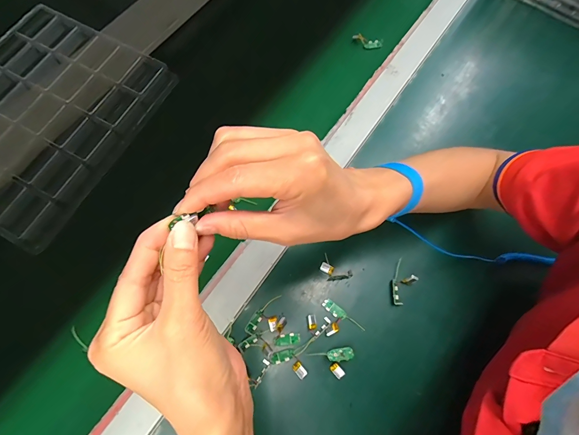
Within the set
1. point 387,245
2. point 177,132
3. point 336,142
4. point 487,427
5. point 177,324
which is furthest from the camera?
point 177,132

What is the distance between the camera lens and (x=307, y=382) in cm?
33.2

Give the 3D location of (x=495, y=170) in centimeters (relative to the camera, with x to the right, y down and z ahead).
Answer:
(20.7, -4.7, 32.1)

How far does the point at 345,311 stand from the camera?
1.177 ft

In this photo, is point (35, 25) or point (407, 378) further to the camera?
point (35, 25)

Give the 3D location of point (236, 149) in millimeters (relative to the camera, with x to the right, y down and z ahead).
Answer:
(-31, -39, 182)

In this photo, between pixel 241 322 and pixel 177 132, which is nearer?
pixel 241 322

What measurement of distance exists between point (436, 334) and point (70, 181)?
1.543 ft

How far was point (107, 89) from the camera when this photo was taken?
421mm

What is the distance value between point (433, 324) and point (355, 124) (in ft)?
0.89

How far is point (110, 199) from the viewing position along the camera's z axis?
906 millimetres

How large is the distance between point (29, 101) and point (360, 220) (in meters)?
0.46

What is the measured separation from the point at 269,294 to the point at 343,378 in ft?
0.39

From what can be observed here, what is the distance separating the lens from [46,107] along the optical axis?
40.7 centimetres

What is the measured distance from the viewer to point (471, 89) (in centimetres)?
46.7

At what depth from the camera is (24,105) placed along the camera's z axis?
1.338 feet

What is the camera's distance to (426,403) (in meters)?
0.33

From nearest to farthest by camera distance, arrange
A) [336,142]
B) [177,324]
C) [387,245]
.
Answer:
1. [177,324]
2. [387,245]
3. [336,142]

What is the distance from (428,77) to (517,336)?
36.3 centimetres

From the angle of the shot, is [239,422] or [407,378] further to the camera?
[407,378]

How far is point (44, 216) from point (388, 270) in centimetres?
41.6

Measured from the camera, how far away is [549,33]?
0.51 meters

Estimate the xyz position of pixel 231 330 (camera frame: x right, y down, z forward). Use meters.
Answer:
(-0.064, 0.123, 0.346)
